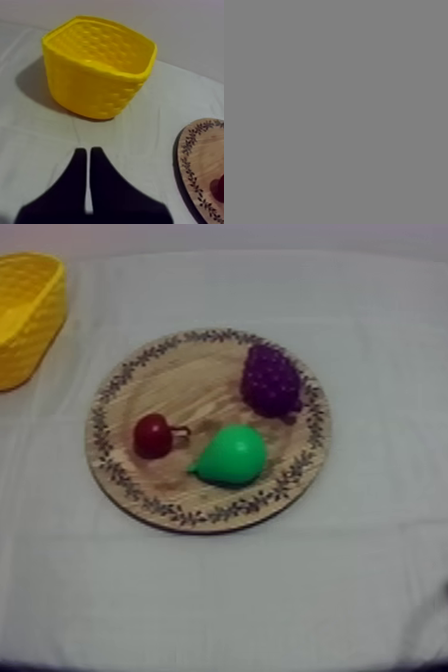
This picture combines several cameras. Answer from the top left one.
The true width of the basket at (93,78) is 0.184 m.
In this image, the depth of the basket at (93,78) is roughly 0.355 m.
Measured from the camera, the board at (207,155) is 0.407 m away.
